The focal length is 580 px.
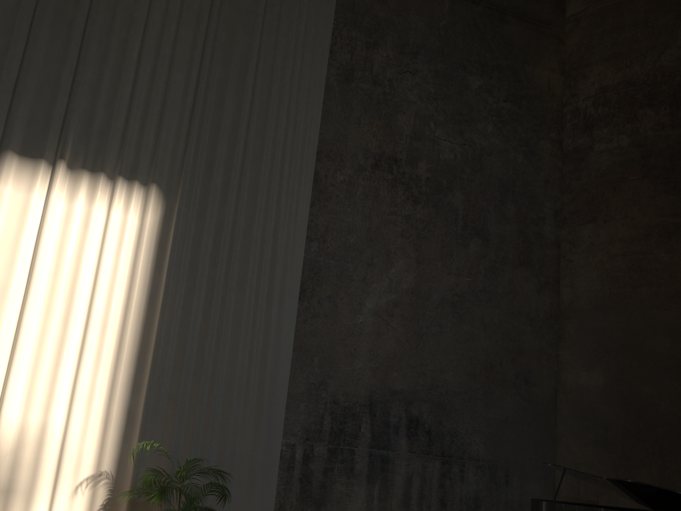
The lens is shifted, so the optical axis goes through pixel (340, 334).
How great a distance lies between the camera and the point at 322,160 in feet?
26.0

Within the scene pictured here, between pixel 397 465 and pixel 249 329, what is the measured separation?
2.55 m

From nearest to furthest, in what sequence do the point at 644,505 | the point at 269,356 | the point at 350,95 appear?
the point at 644,505
the point at 269,356
the point at 350,95

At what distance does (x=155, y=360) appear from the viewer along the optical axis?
6.60 m

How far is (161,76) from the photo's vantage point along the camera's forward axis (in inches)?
288

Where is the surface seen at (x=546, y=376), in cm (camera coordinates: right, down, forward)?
(295, 60, 838)

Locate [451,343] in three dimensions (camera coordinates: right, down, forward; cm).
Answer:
(153, 12, 802)

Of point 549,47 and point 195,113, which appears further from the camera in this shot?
point 549,47

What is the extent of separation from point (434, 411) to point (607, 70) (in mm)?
5999

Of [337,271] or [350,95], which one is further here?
[350,95]

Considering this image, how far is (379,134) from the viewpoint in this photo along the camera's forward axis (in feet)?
27.1

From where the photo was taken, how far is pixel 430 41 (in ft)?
29.0

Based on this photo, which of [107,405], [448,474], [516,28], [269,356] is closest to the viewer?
[107,405]

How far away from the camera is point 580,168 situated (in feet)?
29.3

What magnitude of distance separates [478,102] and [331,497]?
6.19 metres

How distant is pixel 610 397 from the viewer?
7.91m

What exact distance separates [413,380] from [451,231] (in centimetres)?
225

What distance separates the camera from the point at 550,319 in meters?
8.58

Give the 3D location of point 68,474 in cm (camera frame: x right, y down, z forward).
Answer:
(-288, 148, 617)

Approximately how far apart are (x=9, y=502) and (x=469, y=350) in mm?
5778

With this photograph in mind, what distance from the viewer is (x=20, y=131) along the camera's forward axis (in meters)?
6.66

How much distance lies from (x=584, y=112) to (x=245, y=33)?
5.27 metres

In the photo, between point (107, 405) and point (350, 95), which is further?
point (350, 95)
